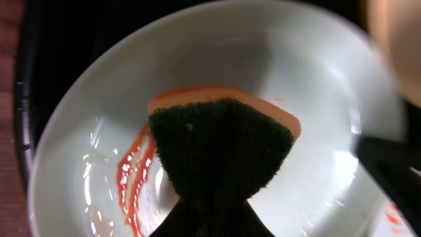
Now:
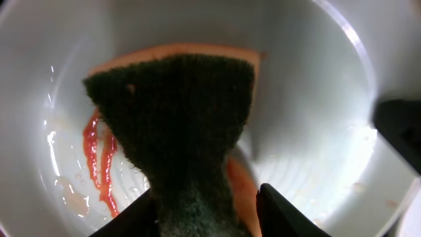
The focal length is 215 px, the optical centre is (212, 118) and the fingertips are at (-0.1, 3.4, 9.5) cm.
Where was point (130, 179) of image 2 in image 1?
[155, 204]
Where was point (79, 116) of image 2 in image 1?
[116, 151]
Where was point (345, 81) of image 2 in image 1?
[334, 122]
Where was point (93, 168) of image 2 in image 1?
[123, 196]
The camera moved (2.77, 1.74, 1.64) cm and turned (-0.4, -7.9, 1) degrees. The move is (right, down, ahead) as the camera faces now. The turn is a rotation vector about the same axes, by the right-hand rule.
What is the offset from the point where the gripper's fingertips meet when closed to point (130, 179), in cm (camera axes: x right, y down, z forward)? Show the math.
Same point in image 1: (155, 204)
Lens distortion: small
Without the rotation = (155, 204) rotated by (0.4, 7.9, -1) degrees = (187, 201)
Disparity in x = 187 - 130 = 57 px
Pixels from centre = 187 - 212 = -25 px
Depth = (focal length * move right - pixels from centre * move ahead) / disparity = (215 * 2.77 - (-25) * 1.64) / 57 = (595.55 - (-41)) / 57 = 636.55 / 57 = 11.2 cm
Right of the camera = (x - centre x) * depth / focal length = (130 - 212) * 11.2 / 215 = -4.3 cm
Down from the camera = (y - centre y) * depth / focal length = (179 - 118) * 11.2 / 215 = 3.2 cm
Offset = (right, down, depth) - fingertips = (-4.3, 3.2, 11.2) - (-0.1, 3.4, 9.5) = (-4.2, -0.2, 1.7) cm
Is that point where the fingertips would close? no
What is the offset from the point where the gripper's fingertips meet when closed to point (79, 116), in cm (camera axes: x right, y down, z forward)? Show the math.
Same point in image 1: (116, 151)
Lens distortion: small
Without the rotation = (116, 151) rotated by (0.4, 7.9, -1) degrees = (150, 149)
Disparity in x = 150 - 79 = 71 px
Pixels from centre = 150 - 212 = -62 px
Depth = (focal length * move right - pixels from centre * move ahead) / disparity = (215 * 2.77 - (-62) * 1.64) / 71 = (595.55 - (-101.68)) / 71 = 697.23 / 71 = 9.8 cm
Right of the camera = (x - centre x) * depth / focal length = (79 - 212) * 9.8 / 215 = -6.1 cm
Down from the camera = (y - centre y) * depth / focal length = (116 - 118) * 9.8 / 215 = -0.1 cm
Offset = (right, down, depth) - fingertips = (-6.1, -0.1, 9.8) - (-0.1, 3.4, 9.5) = (-6.0, -3.5, 0.3) cm
Is that point where the fingertips would close? no
